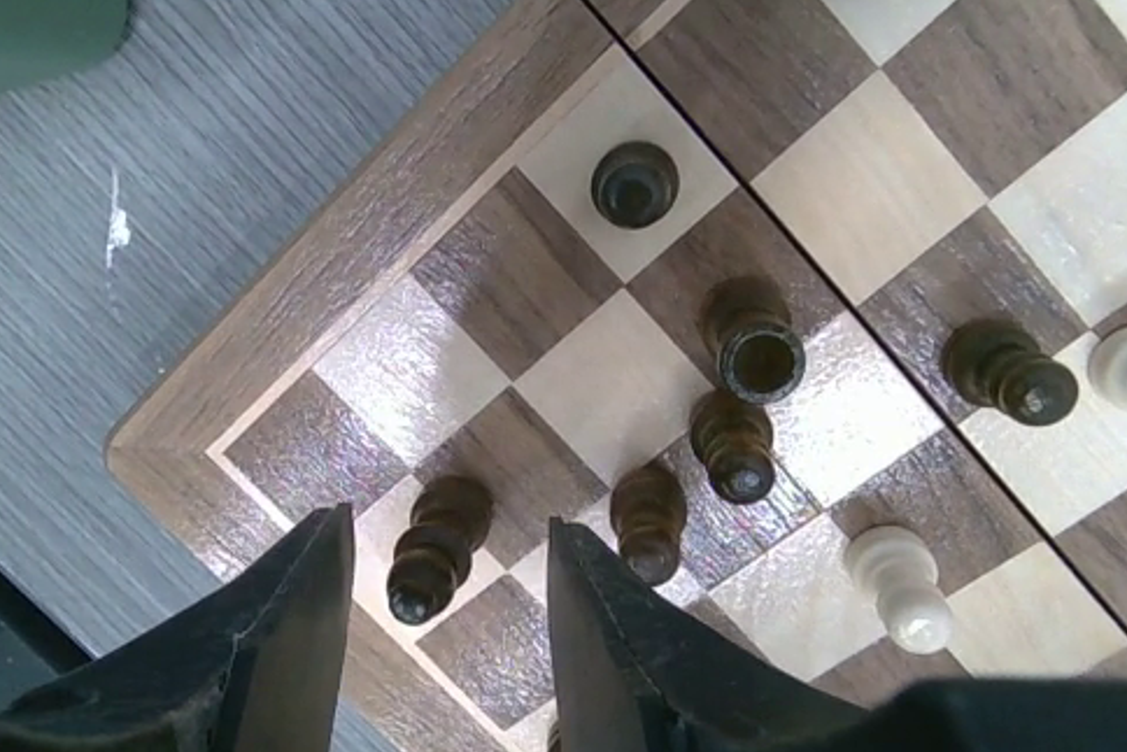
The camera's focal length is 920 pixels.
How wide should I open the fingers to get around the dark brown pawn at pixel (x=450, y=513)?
roughly 0.5 in
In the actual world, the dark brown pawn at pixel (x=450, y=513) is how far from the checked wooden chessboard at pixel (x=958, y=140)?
That's roughly 4.5 in.
